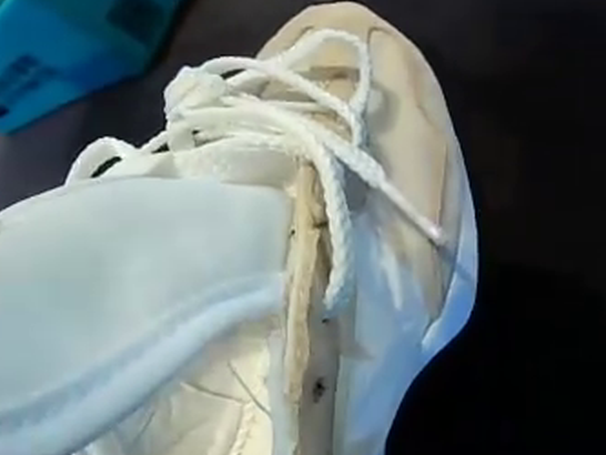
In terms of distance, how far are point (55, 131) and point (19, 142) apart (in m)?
0.13

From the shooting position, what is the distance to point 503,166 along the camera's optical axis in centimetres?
15.5

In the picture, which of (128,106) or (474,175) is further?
(128,106)

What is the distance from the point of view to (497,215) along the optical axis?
0.15 meters

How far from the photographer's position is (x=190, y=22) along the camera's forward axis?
286mm

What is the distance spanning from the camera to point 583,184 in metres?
0.14

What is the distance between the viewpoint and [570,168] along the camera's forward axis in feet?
0.46

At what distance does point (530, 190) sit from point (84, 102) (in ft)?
1.26

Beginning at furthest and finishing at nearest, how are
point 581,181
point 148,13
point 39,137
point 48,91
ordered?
point 39,137, point 48,91, point 148,13, point 581,181

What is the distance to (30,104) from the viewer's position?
34.4 centimetres

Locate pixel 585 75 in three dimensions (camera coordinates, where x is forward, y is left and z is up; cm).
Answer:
(14.7, -13.9, 8.9)

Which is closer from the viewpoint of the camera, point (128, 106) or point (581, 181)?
point (581, 181)

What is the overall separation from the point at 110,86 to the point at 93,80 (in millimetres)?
18

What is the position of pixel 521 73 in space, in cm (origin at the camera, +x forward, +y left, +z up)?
(16.2, -10.6, 8.5)

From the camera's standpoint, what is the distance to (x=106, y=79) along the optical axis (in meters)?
0.30

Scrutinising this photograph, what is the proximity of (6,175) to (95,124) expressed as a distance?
235 mm

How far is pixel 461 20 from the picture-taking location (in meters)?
0.18

